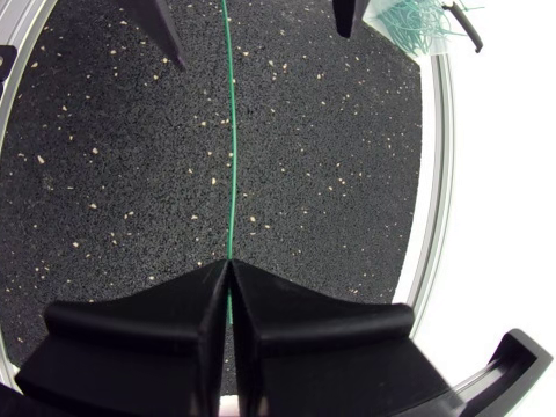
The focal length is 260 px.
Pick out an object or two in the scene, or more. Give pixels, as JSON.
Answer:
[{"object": "green cable tie", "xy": [234, 138]}]

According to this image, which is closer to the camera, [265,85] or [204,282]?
[204,282]

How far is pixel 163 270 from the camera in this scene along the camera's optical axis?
0.24m

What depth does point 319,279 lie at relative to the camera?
0.34 metres

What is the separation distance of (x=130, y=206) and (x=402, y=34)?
1.652 ft

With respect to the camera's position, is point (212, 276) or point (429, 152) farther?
point (429, 152)

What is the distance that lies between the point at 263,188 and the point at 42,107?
25.4 cm

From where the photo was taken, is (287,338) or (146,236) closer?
(287,338)

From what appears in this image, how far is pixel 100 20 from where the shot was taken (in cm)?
17.7

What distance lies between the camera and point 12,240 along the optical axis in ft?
0.53

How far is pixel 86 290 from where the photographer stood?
206 mm

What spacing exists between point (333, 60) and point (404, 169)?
21.0 centimetres

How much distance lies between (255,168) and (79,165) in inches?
7.17

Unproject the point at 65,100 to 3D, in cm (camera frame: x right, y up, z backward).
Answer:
(-20.1, 10.5, -17.7)

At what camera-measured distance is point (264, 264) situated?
0.30 m

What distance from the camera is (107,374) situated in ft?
0.09

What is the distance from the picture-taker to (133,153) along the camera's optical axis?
21.8 centimetres

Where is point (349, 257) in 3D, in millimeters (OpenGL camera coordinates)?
(102, -69, -359)
